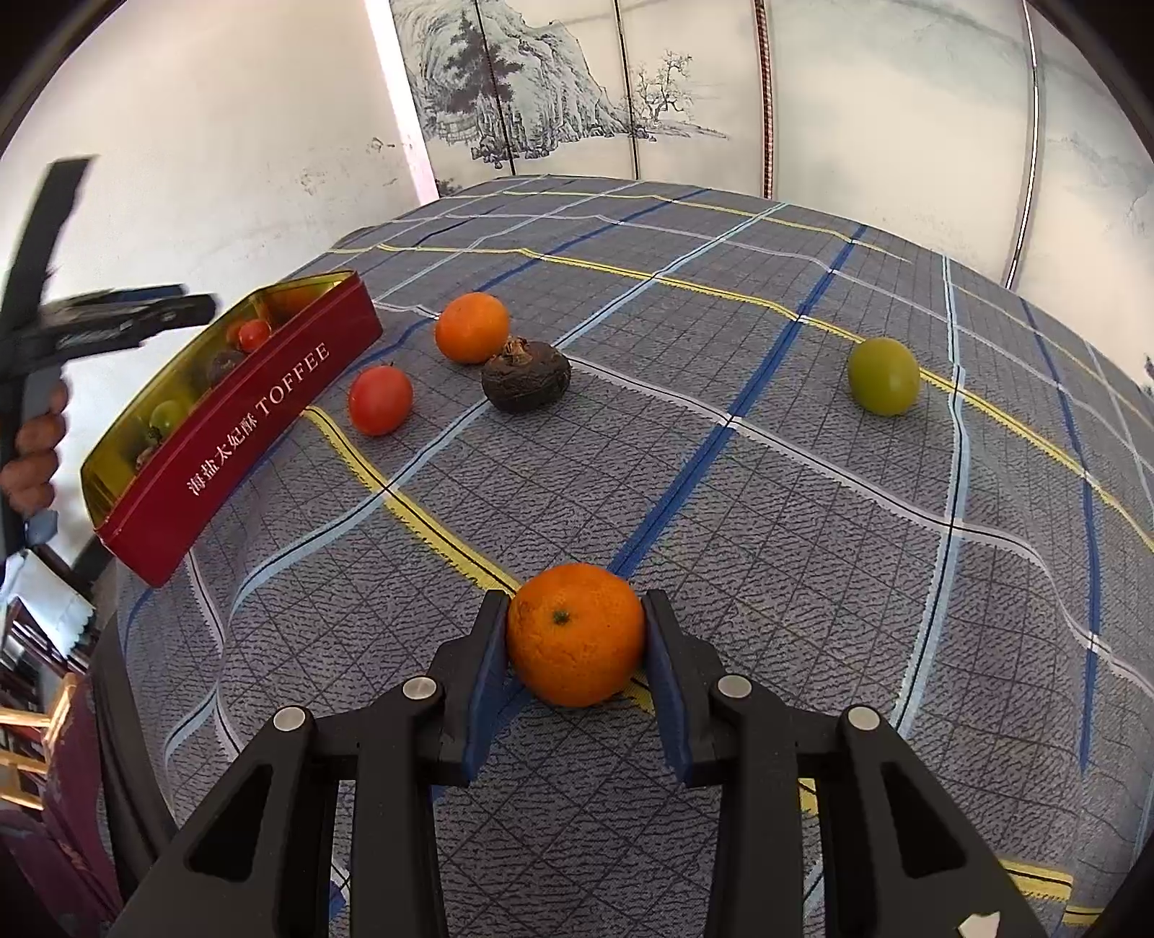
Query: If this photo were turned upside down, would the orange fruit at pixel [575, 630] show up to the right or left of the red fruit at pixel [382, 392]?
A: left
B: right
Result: A
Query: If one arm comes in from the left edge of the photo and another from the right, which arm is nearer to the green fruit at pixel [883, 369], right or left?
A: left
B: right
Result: B
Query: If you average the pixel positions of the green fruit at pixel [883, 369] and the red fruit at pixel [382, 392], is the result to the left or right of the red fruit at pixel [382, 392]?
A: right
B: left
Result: A
